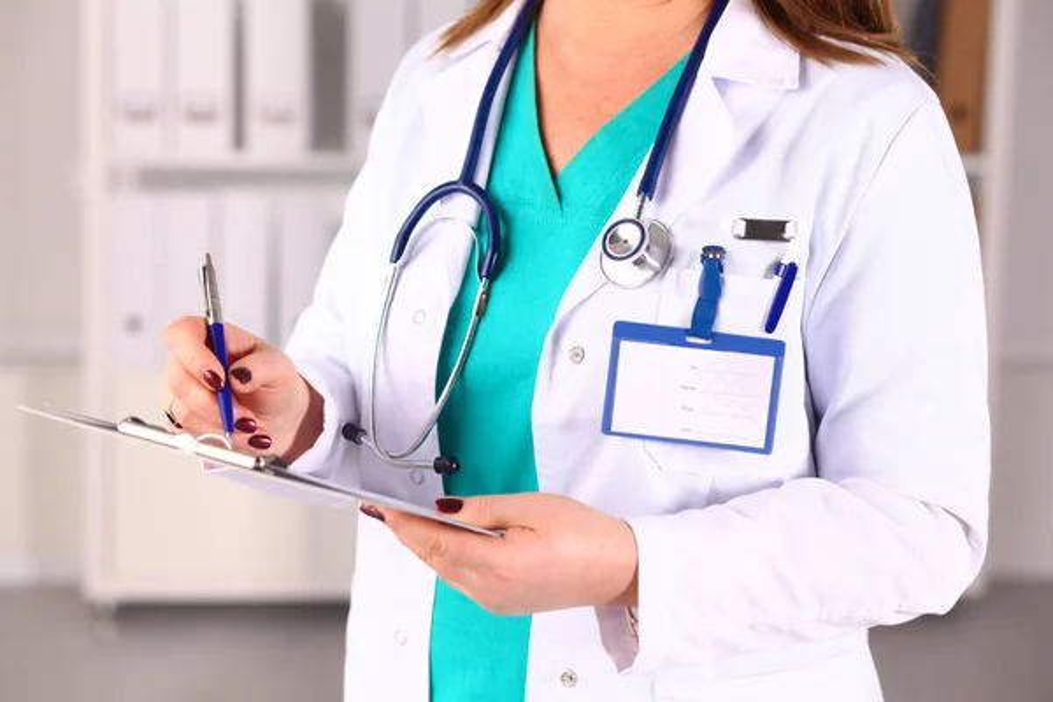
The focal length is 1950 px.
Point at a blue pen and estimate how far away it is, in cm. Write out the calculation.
Location: (218, 343)
Endpoints: (206, 255), (230, 439)
Size in pixels = √((230 − 206)² + (439 − 255)²) = 186 px
Actual size ≈ 12.4 cm
Depth = focal length × actual size ÷ size in pixels = 1950 × 12.4 ÷ 186 = 130.0 cm
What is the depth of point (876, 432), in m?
1.236
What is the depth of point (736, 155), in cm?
132.8
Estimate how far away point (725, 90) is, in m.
1.365
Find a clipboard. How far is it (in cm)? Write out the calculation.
Location: (243, 462)
Endpoints: (18, 406), (502, 532)
Size in pixels = √((502 − 18)² + (532 − 406)²) = 500 px
Actual size ≈ 29.6 cm
Depth = focal length × actual size ÷ size in pixels = 1950 × 29.6 ÷ 500 = 115.4 cm
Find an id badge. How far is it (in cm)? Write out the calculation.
Location: (694, 388)
Endpoints: (608, 378), (778, 397)
Size in pixels = √((778 − 608)² + (397 − 378)²) = 171 px
Actual size ≈ 11.3 cm
Depth = focal length × actual size ÷ size in pixels = 1950 × 11.3 ÷ 171 = 128.9 cm
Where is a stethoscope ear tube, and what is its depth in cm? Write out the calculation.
Location: (437, 199)
Endpoints: (408, 218), (499, 230)
Size in pixels = √((499 − 408)² + (230 − 218)²) = 92 px
Actual size ≈ 6.6 cm
Depth = focal length × actual size ÷ size in pixels = 1950 × 6.6 ÷ 92 = 139.9 cm
